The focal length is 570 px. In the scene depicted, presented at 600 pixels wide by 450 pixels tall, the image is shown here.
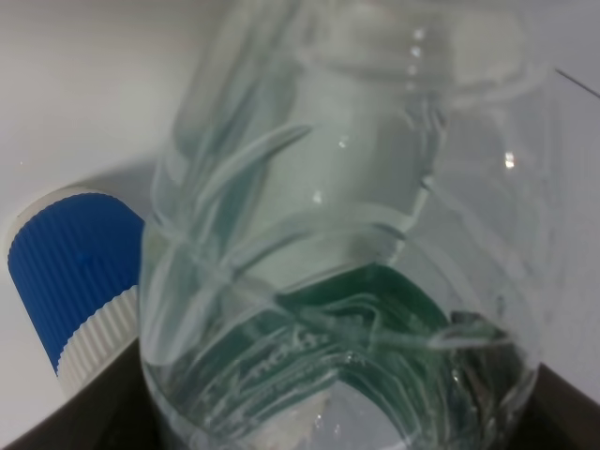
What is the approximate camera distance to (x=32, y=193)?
22.2cm

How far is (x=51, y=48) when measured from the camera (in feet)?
0.624

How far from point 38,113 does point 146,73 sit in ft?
0.137

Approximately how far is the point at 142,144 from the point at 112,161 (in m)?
0.014

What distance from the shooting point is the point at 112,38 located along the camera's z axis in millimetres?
202

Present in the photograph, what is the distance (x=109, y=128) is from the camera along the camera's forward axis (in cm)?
22.7

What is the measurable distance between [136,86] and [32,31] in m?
0.045

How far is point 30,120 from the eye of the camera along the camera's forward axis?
0.204 metres

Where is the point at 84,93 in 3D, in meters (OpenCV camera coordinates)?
(-0.079, -0.048, 0.209)

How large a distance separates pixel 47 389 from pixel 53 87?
0.148 metres

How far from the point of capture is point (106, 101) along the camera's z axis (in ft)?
0.713

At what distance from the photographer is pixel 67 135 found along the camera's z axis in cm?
21.6

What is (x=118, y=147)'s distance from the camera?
0.775 ft

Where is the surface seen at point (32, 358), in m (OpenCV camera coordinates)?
(-0.117, 0.059, 0.251)

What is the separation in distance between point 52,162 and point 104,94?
33 mm

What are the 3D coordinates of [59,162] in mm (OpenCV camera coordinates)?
(-93, -24, 222)

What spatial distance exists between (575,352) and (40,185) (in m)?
0.342

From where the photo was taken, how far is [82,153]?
226mm
